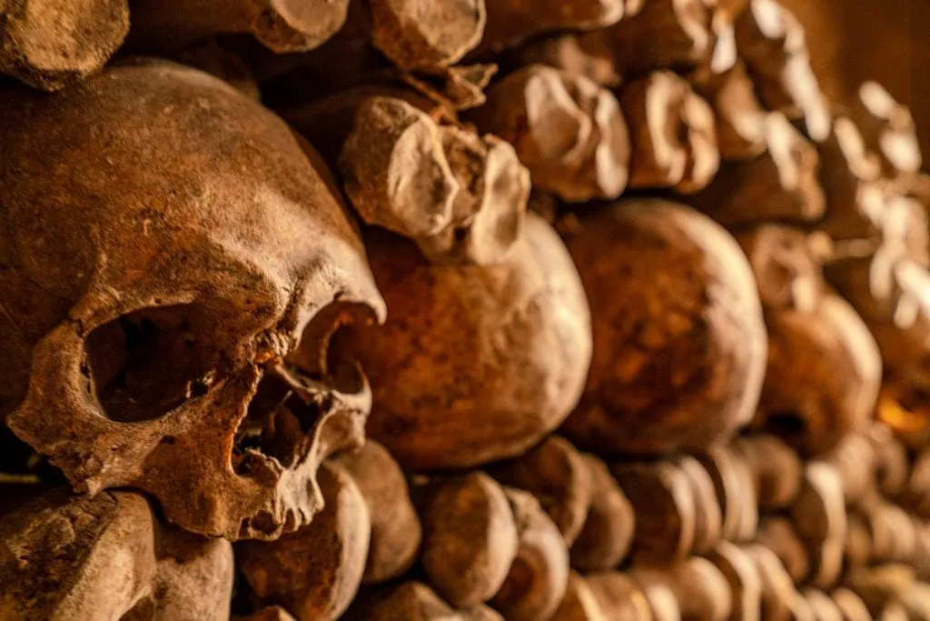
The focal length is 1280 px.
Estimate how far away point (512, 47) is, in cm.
67.6
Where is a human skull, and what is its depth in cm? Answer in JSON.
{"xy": [809, 345], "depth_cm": 83.0}
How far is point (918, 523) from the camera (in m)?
1.03
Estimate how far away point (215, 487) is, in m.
0.49
